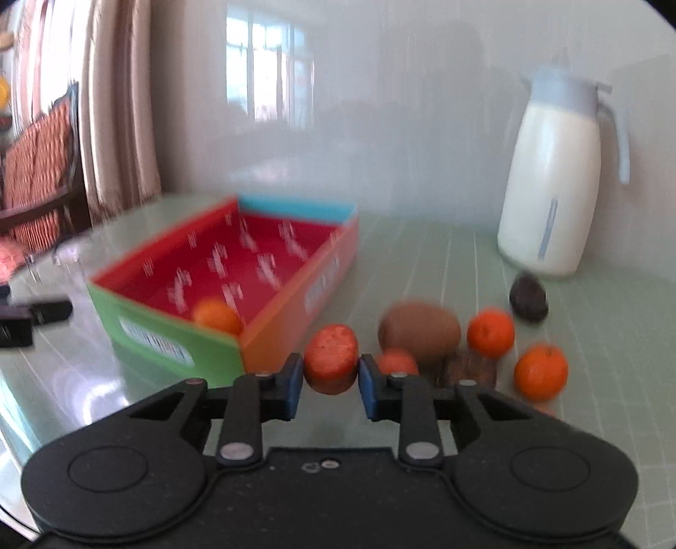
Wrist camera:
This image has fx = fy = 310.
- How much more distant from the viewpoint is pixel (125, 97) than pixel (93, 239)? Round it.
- About 10 cm
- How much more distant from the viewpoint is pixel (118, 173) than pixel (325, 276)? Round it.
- About 33 cm
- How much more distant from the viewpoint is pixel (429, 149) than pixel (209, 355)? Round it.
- About 28 cm
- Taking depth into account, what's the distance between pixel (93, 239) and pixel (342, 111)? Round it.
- About 48 cm
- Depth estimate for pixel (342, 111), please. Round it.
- About 47 cm
